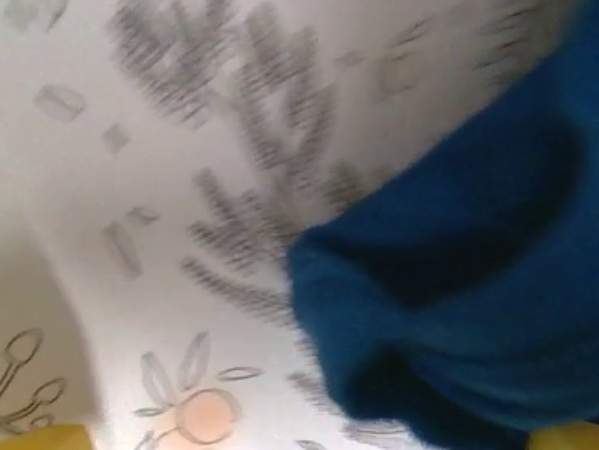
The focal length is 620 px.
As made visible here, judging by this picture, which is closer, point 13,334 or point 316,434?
point 13,334

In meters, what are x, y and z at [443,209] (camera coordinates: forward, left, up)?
(0.097, -0.023, 0.002)

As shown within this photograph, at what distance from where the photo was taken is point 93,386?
0.330ft

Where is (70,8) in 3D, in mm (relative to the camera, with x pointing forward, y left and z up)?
(86, 32, 30)

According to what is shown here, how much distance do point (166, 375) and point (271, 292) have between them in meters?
0.02

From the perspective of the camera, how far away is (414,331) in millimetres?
84

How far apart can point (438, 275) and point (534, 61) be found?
0.04 meters

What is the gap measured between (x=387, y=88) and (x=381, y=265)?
1.17 inches

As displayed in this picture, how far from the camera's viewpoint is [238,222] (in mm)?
101

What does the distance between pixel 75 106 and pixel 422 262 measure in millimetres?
57

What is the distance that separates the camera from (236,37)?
9.4 cm

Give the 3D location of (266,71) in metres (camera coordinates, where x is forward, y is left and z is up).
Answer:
(0.096, 0.005, 0.024)

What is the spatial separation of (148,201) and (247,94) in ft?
0.07

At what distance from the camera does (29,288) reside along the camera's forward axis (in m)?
0.09

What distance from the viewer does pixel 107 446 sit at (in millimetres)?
104

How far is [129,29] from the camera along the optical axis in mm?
89

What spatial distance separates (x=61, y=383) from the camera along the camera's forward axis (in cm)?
9.9

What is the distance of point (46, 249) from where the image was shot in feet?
0.31

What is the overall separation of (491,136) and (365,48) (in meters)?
0.03

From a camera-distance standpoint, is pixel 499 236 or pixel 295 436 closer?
pixel 499 236
